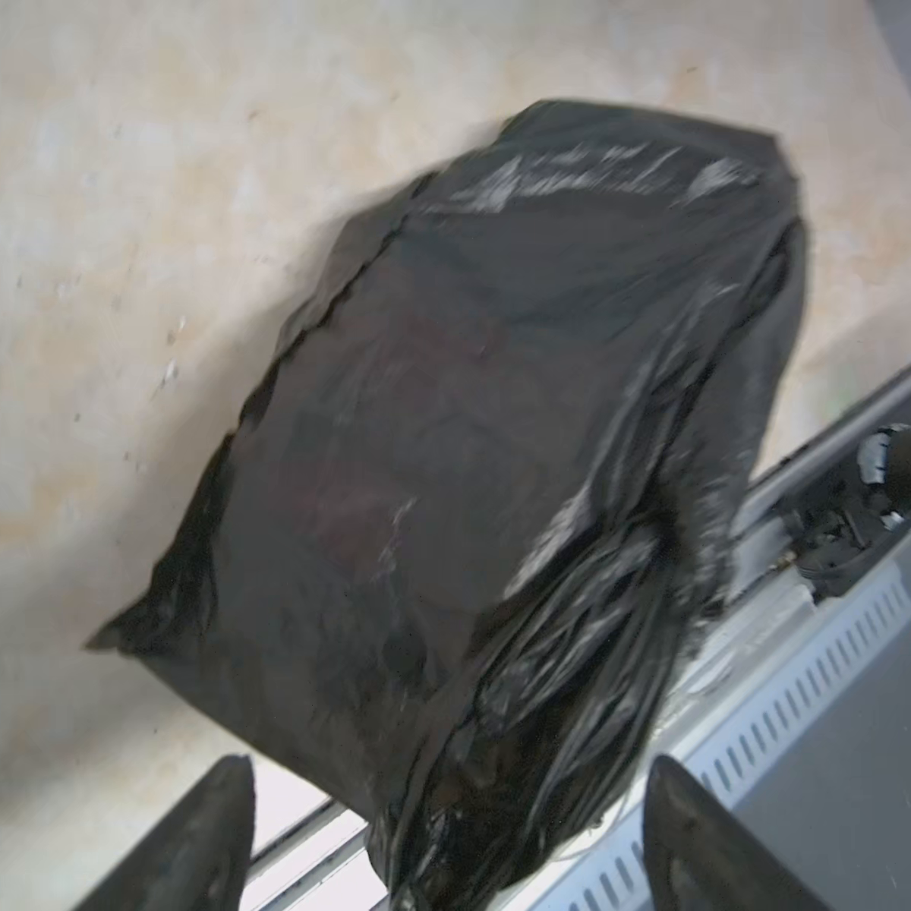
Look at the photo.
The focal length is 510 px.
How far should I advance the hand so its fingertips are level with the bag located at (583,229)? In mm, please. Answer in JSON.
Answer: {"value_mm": 170}
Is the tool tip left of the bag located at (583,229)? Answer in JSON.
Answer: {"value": true}
